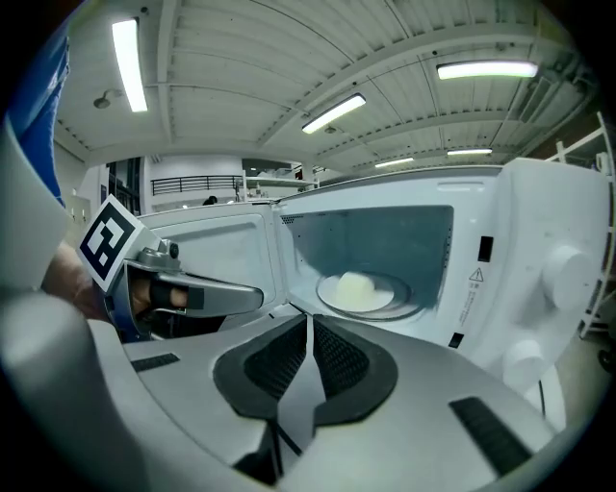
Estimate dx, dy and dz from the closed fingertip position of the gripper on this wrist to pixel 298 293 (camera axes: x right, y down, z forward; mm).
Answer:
(-19, 62, 213)

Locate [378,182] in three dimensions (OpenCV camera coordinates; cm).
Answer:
(6.9, -6.2, 13.3)

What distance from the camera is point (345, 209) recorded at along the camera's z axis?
17.2 cm

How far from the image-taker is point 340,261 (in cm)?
45.9

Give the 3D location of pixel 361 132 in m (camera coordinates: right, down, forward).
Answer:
(1.166, -2.544, 2.749)

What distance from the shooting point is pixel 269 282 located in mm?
303

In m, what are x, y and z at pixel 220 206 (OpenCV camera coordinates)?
(-0.151, -0.063, 0.220)

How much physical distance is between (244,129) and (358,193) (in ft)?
11.02

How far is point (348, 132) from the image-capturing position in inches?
108.94

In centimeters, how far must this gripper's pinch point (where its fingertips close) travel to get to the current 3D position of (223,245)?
20.6

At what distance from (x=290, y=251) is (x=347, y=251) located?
0.22 metres

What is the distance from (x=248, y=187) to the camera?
279.6cm

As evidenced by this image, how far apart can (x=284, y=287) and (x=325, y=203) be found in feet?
0.74

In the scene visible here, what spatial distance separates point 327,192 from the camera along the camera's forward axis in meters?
0.18

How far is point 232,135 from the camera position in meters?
2.42

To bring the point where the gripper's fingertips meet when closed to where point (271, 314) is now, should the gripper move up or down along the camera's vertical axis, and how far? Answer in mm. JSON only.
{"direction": "down", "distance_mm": 110}

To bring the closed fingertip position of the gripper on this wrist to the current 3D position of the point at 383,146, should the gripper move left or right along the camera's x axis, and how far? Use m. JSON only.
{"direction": "right", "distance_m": 2.001}

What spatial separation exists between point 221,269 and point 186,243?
0.08 m

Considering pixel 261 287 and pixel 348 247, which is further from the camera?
pixel 348 247

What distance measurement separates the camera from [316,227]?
370 mm

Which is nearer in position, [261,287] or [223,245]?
[223,245]

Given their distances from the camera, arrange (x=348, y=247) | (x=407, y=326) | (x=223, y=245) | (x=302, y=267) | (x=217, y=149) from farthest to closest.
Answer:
(x=217, y=149)
(x=348, y=247)
(x=302, y=267)
(x=223, y=245)
(x=407, y=326)

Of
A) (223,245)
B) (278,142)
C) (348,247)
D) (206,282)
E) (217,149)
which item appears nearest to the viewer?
(206,282)

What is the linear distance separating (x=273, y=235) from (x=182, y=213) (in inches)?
6.69

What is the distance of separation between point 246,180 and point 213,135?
1268 mm

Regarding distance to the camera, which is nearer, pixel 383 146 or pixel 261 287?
pixel 261 287

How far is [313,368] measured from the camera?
0.577 ft
